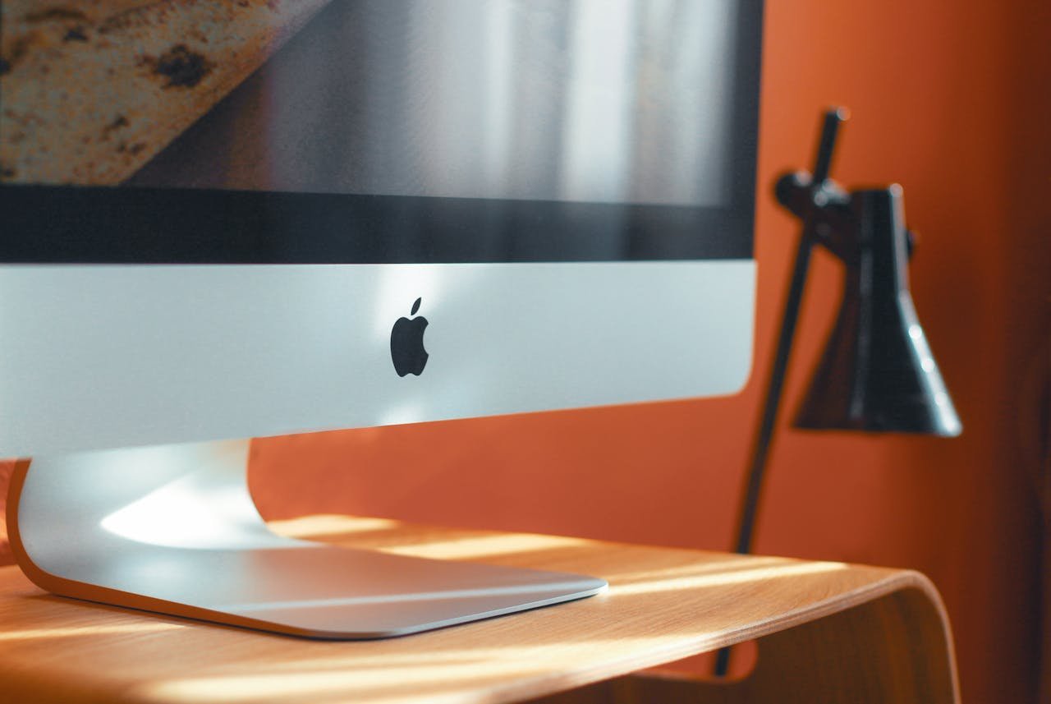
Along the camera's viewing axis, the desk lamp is 1.33 m out.
